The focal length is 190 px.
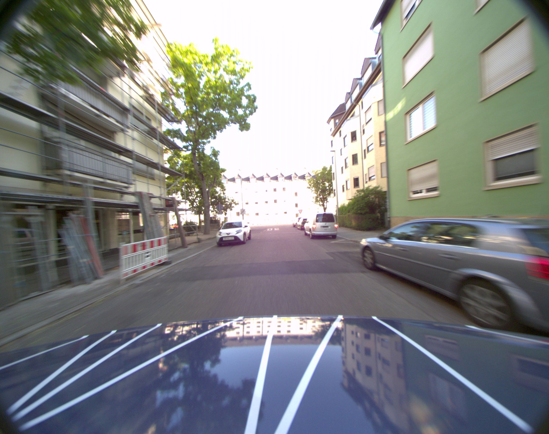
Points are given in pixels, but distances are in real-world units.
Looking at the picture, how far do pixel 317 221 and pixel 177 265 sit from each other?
27.5 feet

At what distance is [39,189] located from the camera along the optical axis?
256 inches

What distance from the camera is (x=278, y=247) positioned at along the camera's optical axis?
10.5m

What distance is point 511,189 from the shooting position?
5.70 m

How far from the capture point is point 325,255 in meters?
7.98

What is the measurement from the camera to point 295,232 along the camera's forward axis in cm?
2022

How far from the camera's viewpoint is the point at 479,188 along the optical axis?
660 centimetres

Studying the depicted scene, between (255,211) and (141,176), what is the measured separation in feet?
132

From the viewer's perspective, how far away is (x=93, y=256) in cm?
603

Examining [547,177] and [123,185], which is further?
[123,185]

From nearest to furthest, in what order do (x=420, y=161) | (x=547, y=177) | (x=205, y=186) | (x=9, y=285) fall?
(x=9, y=285)
(x=547, y=177)
(x=420, y=161)
(x=205, y=186)

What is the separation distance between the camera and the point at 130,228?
10556 mm

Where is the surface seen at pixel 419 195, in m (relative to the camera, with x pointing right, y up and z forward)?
(8.58, 1.40, 11.52)

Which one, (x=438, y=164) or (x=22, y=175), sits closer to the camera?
(x=22, y=175)

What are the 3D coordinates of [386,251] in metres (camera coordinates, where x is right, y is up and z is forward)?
(2.55, -0.74, 4.45)

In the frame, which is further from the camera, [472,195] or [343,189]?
[343,189]

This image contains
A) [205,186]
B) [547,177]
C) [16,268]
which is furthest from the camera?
[205,186]

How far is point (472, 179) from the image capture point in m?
6.86

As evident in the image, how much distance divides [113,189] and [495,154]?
49.5 ft

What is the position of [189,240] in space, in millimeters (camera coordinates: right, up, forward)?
(-7142, -1743, 15989)

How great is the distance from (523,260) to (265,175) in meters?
51.8

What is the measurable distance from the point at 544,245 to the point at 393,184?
1026 centimetres

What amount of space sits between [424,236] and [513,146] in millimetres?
5326
